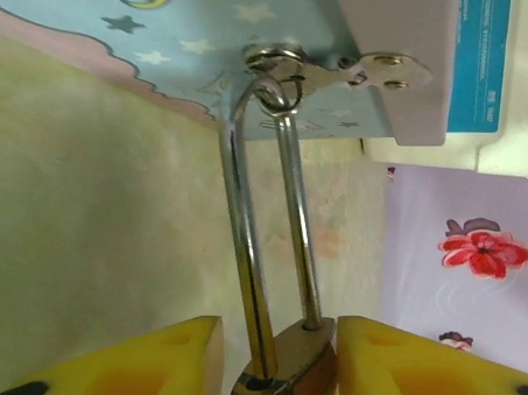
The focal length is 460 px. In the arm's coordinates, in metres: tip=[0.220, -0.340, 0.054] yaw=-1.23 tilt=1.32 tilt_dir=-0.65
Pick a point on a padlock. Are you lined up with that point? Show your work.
Padlock: pixel (284, 394)
Where the gripper would land if lowered vertically: (277, 310)
Gap right in the image ≈ -0.016 m
Gap up in the image ≈ -0.010 m
Image right, in the arm's axes = (cos(yaw), sin(yaw)) = (cos(-1.23), sin(-1.23)) = (0.334, -0.942)
Image up, in the arm's axes = (-sin(yaw), cos(yaw)) = (0.942, 0.334)
Move = gap right * image right + gap up * image up = -0.016 * (0.334, -0.942) + (-0.010) * (0.942, 0.334) = (-0.015, 0.012) m
New position = tip + move = (0.220, -0.340) + (-0.015, 0.012) = (0.205, -0.328) m
Length of the move = sqrt((-0.015)^2 + 0.012^2) = 0.019 m
Lined up (within 0.02 m)? 0.019 < 0.02, so yes
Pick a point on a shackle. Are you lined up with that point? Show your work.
Shackle: pixel (261, 85)
Where the gripper would land if lowered vertically: (277, 310)
Gap right in the image ≈ -0.017 m
Gap up in the image ≈ 0.043 m
Image right, in the arm's axes = (cos(yaw), sin(yaw)) = (cos(-1.23), sin(-1.23)) = (0.334, -0.942)
Image up, in the arm's axes = (-sin(yaw), cos(yaw)) = (0.942, 0.334)
Move = gap right * image right + gap up * image up = -0.017 * (0.334, -0.942) + 0.043 * (0.942, 0.334) = (0.035, 0.030) m
New position = tip + move = (0.220, -0.340) + (0.035, 0.030) = (0.255, -0.310) m
Length of the move = sqrt(0.035^2 + 0.030^2) = 0.046 m
Lined up (within 0.02 m)? 0.046 >= 0.02, so no
